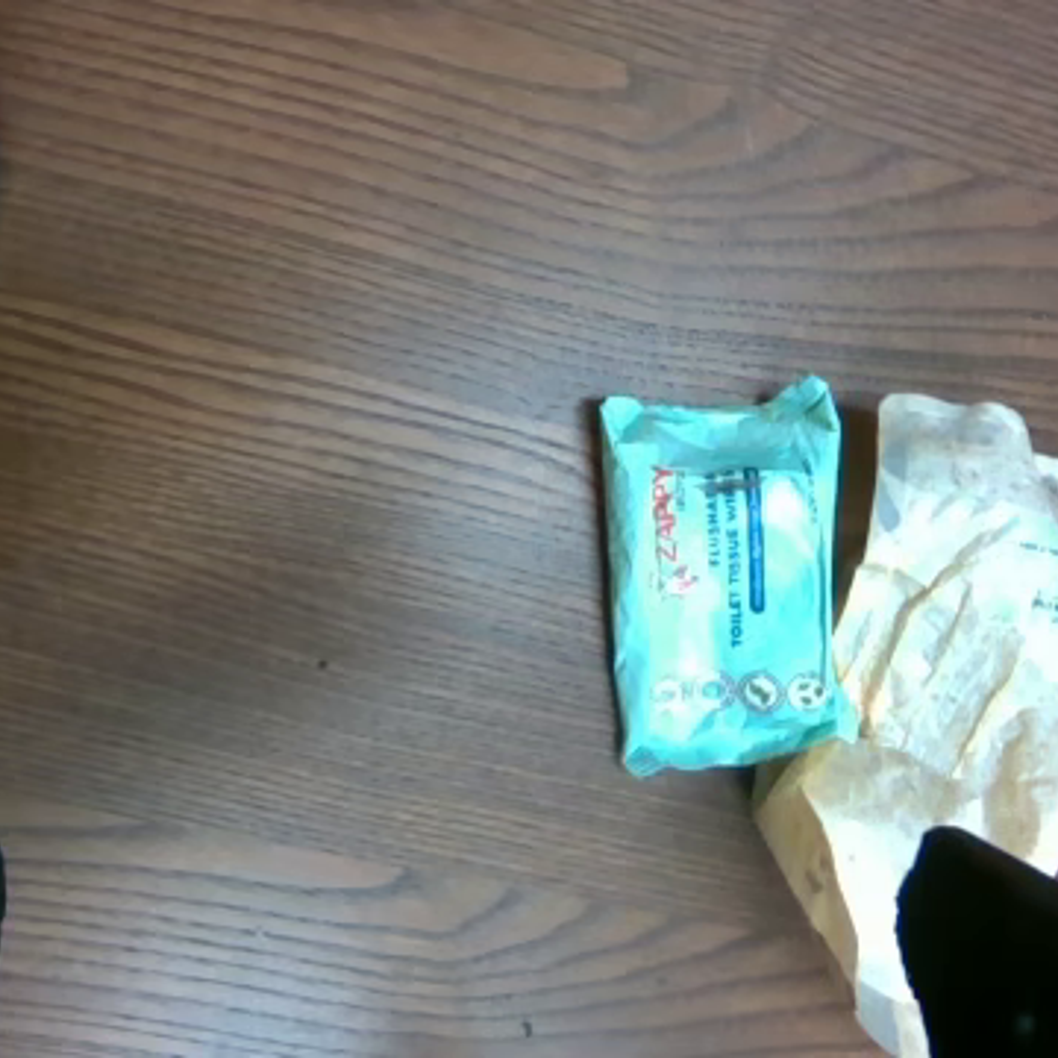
### Length of the teal packet at (721, 471) (longest side) (meters)? A rough figure will do.
0.12

### Check whether the width of the teal packet at (721, 471) is under 0.2m.
yes

### How far away does the teal packet at (721, 471) sit from the point where this was shot (meters)? A rough figure will do.
0.31

